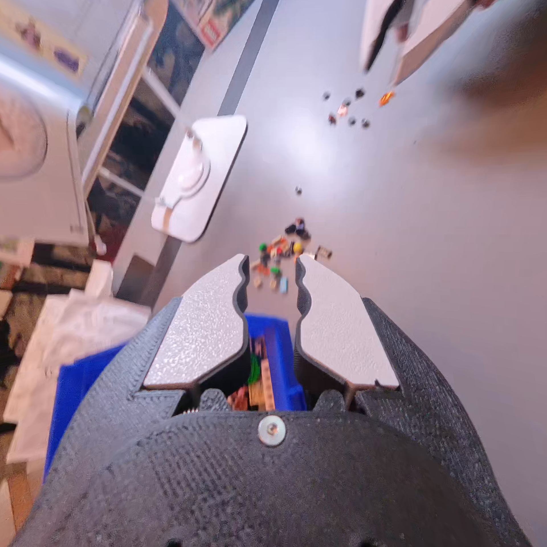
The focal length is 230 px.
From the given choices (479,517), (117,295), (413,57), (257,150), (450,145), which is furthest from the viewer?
(117,295)

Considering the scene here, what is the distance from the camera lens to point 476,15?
8.86 inches

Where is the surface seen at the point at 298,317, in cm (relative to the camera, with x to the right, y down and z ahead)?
(2.7, 4.8, 25.2)

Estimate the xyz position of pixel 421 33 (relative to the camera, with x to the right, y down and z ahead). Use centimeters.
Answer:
(10.8, -17.6, 16.8)

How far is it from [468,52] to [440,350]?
28.3 centimetres

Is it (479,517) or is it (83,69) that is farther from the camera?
(83,69)

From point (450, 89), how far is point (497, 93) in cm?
3.8

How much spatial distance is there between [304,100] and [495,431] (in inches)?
15.77

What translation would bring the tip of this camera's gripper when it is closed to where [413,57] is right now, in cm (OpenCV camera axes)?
(10.9, -15.9, 3.5)

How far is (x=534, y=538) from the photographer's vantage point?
0.14 metres

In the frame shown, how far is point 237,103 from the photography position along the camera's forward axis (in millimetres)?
398

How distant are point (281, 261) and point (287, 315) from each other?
65 mm

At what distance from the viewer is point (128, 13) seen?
24.4cm

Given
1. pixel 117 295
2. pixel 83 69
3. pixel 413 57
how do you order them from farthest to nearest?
pixel 117 295
pixel 83 69
pixel 413 57

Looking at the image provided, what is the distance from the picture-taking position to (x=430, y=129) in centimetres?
22.4

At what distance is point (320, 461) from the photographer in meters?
0.04

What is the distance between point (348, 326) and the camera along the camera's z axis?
8.1cm

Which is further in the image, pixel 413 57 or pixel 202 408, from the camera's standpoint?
pixel 413 57

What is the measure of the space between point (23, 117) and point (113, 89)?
94 mm

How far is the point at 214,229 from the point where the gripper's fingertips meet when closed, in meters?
0.24

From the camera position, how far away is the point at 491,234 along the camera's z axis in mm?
183

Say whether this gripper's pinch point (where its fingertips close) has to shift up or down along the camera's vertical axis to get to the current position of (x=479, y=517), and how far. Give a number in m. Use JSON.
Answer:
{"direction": "down", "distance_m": 0.051}

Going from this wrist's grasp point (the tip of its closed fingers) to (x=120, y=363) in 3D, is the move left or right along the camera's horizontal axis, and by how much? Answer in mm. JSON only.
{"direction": "left", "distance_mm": 45}

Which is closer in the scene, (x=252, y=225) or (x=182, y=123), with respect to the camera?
(x=252, y=225)

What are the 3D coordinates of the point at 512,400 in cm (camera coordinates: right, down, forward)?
(16.4, 8.7, 15.7)

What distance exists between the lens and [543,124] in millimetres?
181

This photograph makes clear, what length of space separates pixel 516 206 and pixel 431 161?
0.08m
